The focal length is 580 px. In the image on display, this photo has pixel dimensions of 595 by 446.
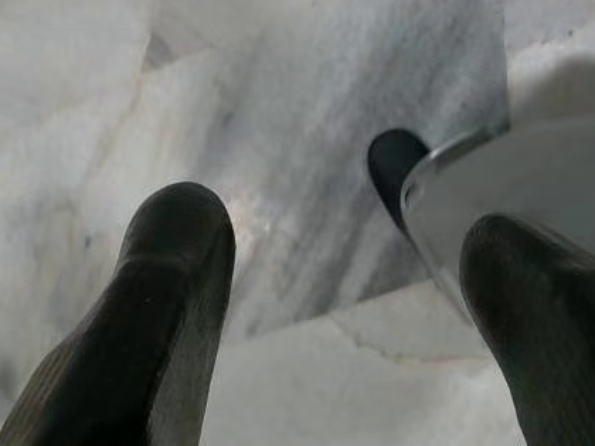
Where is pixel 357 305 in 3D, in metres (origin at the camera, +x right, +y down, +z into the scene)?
(0.069, 0.093, 0.651)

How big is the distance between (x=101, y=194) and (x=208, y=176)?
13.2 centimetres

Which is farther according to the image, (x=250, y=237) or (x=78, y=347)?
(x=250, y=237)

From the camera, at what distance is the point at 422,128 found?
2.003 feet

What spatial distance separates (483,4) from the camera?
1.907 ft

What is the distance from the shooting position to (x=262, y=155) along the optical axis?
0.641 metres

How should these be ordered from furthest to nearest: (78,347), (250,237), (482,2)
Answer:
(250,237), (482,2), (78,347)

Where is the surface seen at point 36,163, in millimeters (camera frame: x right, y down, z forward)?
(-306, -70, 680)

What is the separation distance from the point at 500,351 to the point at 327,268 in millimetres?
560

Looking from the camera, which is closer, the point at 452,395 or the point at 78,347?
the point at 78,347

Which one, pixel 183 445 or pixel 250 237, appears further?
pixel 250 237

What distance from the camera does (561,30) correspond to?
0.575 meters

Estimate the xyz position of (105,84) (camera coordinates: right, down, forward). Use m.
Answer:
(-0.217, -0.158, 0.652)

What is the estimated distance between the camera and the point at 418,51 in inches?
23.55

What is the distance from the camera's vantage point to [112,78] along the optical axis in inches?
25.57

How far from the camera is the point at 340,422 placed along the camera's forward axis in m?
0.676

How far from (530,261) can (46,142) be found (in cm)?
68.3

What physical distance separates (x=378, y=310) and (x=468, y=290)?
554 mm

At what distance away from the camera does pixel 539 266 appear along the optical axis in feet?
0.260

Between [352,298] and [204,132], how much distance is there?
25.0cm

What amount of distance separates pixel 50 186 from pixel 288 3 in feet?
1.143

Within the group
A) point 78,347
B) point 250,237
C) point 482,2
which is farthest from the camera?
point 250,237

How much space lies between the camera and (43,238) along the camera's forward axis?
27.33 inches
